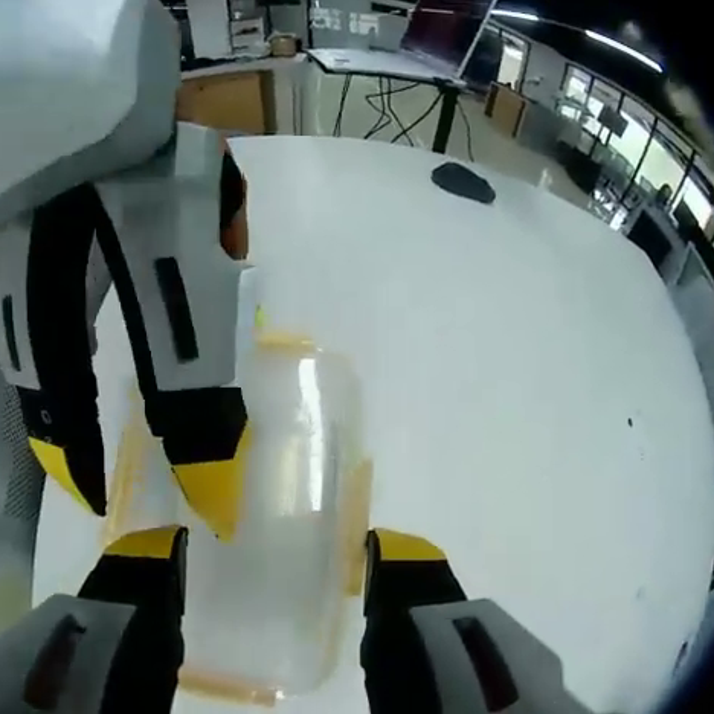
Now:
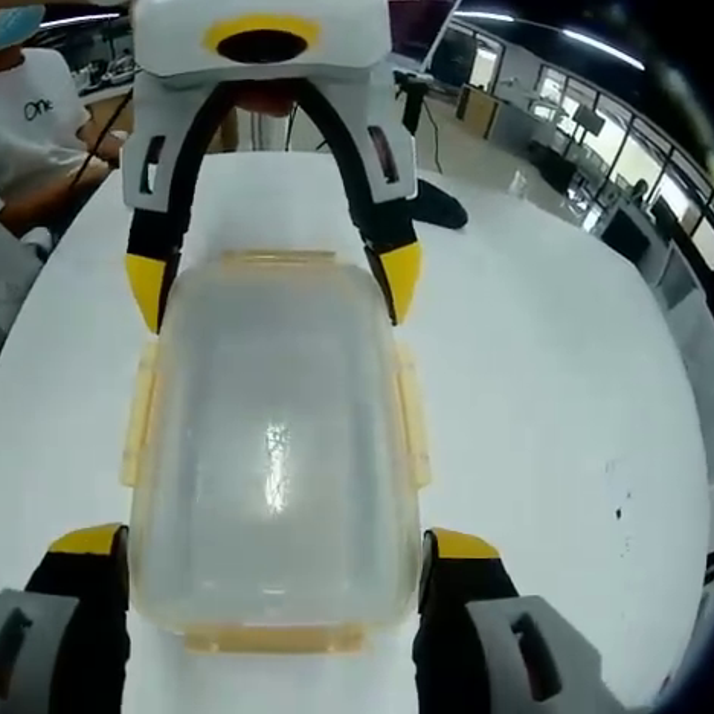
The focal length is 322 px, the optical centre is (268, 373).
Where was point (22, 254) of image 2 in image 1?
hidden
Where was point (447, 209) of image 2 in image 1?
[480, 186]
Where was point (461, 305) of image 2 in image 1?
[492, 251]
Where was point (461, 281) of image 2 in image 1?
[491, 236]
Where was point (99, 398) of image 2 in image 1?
hidden
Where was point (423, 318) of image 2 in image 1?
[466, 255]
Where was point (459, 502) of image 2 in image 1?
[505, 372]
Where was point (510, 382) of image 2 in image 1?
[531, 304]
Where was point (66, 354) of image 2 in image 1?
hidden
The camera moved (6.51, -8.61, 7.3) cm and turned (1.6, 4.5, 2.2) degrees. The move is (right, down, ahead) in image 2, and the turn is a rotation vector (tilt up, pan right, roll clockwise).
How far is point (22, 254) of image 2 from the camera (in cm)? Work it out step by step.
Match in image 1: hidden, so can't triangulate
Depth ≈ 26.5 cm
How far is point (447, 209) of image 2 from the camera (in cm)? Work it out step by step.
Match in image 1: (480, 186)
Lens distortion: too large to triangulate
Depth ≈ 29.1 cm
